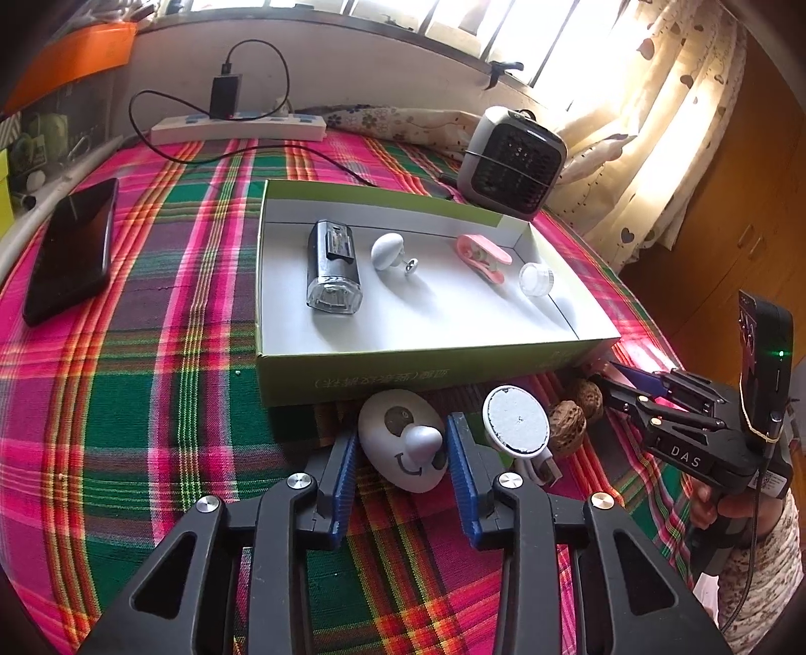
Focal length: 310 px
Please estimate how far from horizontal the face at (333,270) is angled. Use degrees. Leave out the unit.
4
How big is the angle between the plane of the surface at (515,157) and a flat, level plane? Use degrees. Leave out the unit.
82
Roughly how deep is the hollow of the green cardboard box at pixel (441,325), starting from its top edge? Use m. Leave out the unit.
0.036
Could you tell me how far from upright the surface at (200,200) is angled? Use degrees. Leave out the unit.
90
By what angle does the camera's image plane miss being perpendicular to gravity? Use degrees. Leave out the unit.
46
